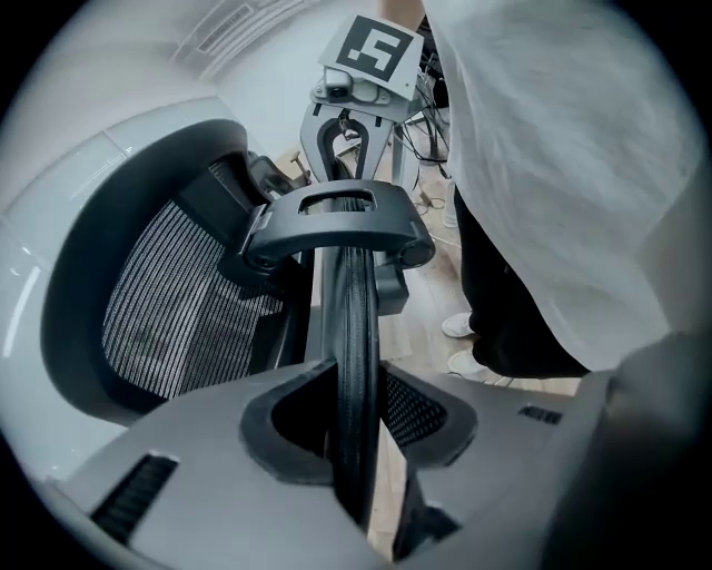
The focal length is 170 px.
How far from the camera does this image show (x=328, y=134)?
6.82 inches

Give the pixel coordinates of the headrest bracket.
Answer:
(335, 217)

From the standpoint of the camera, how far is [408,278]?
103.1 cm

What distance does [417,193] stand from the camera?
1.382 metres

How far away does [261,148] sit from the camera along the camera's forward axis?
7.110ft

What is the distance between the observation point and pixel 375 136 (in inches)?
6.21

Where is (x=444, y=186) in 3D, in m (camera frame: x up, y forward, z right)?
(0.890, 1.326, 0.811)

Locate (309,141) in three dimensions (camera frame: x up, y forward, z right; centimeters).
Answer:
(16.7, 16.0, -5.5)

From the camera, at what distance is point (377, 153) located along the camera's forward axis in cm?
17.0

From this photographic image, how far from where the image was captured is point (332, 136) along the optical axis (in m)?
0.185

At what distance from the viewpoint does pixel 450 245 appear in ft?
3.448
